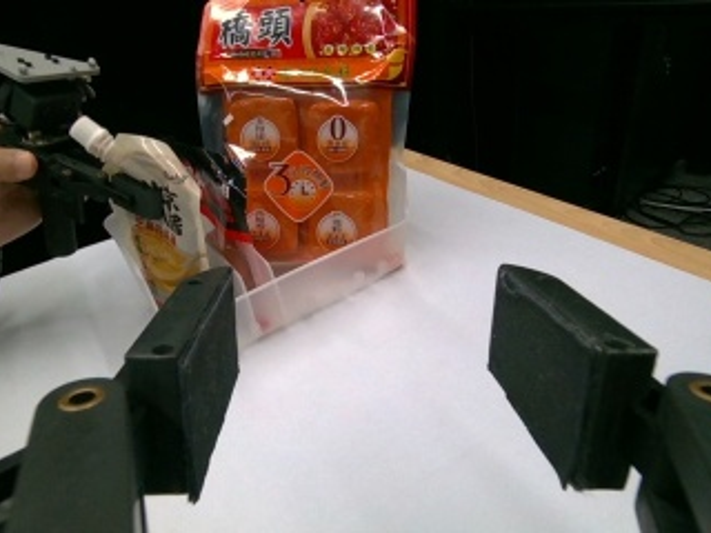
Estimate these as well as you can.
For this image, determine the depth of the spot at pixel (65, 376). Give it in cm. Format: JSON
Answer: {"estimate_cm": 36.5}
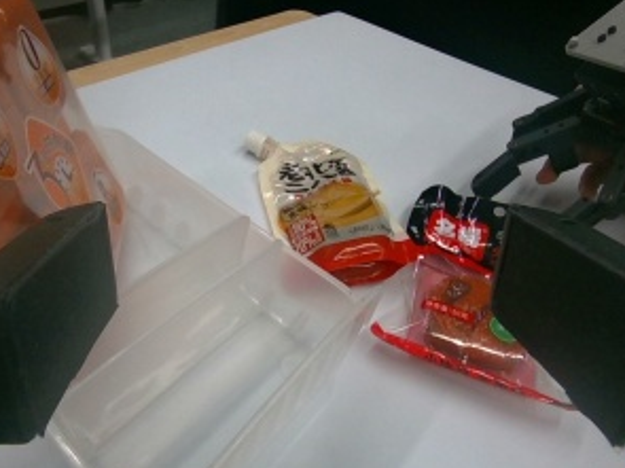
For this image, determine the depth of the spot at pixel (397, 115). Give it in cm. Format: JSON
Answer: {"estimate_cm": 48.8}
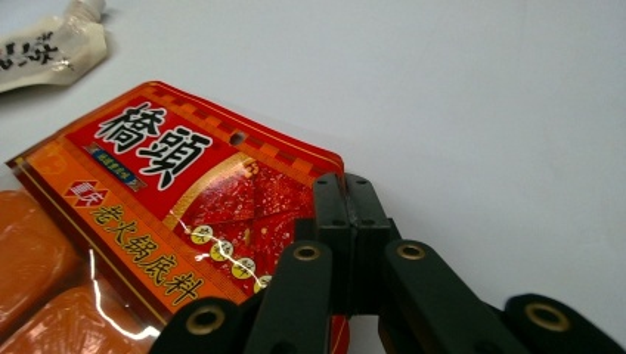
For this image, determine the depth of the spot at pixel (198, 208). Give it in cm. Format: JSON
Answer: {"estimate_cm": 13.3}
